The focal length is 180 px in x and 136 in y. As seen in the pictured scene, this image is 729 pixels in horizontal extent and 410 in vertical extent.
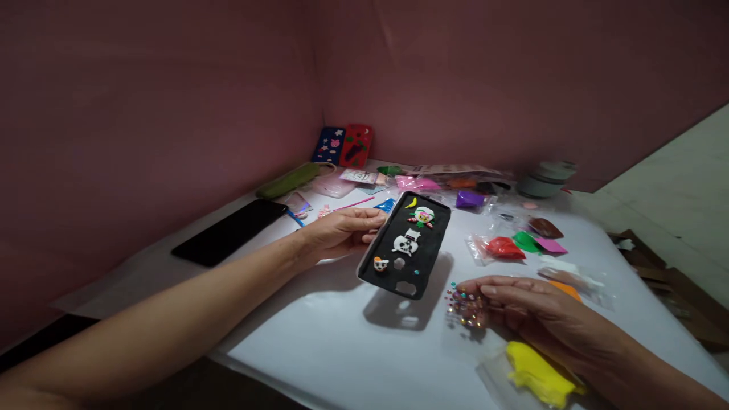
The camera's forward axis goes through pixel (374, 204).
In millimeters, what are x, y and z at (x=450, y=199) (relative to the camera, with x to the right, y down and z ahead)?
(171, -14, 406)

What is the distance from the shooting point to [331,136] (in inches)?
21.58

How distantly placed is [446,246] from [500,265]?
0.083 meters

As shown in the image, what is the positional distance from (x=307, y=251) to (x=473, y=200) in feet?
1.127

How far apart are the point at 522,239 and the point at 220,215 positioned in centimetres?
53.1

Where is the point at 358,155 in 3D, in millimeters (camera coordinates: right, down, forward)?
(-44, -188, 520)

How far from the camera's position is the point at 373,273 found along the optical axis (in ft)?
0.617

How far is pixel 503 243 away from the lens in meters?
0.290

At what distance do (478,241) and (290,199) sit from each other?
0.376m

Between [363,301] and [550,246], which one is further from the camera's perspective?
[550,246]

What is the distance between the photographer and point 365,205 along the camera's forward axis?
1.234 ft

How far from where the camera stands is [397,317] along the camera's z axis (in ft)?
0.672

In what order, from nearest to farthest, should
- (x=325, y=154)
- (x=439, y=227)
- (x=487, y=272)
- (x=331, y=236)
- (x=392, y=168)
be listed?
(x=331, y=236)
(x=439, y=227)
(x=487, y=272)
(x=392, y=168)
(x=325, y=154)

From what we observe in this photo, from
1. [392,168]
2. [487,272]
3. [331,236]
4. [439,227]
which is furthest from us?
[392,168]

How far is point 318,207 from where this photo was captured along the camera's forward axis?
367 millimetres

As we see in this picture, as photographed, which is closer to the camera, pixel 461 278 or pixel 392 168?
pixel 461 278

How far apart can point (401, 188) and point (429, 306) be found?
294 millimetres

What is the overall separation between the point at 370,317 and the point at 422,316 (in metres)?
0.061

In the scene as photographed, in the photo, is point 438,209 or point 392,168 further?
point 392,168

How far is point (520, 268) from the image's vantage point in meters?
0.273

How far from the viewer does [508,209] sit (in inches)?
15.47

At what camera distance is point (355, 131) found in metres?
0.515

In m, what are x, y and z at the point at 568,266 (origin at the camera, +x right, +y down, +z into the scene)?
(0.271, 0.115, 0.251)
